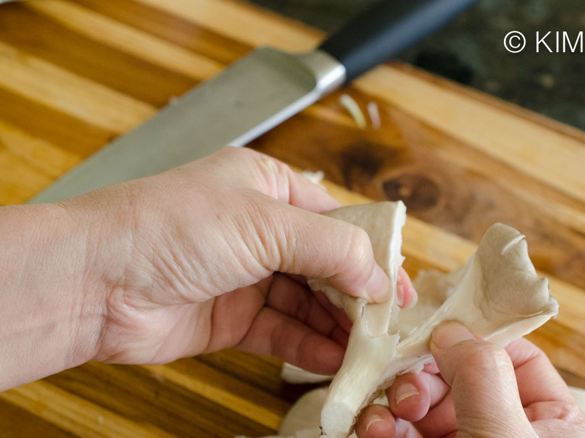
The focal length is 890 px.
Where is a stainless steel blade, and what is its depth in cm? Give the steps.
Position in the image: (209, 118)
Opposite edges: (29, 202), (335, 59)
Span in the image = √((335 − 29)² + (202 − 59)²) = 338 px
Real span ≈ 15.2 cm
Depth = focal length × real span / span in the image = 890 × 15.2 / 338 = 40.0 cm
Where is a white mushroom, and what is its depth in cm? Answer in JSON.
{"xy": [365, 325], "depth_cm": 31.3}
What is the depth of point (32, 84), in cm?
41.6
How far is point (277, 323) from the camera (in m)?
0.36
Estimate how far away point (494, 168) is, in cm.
41.0
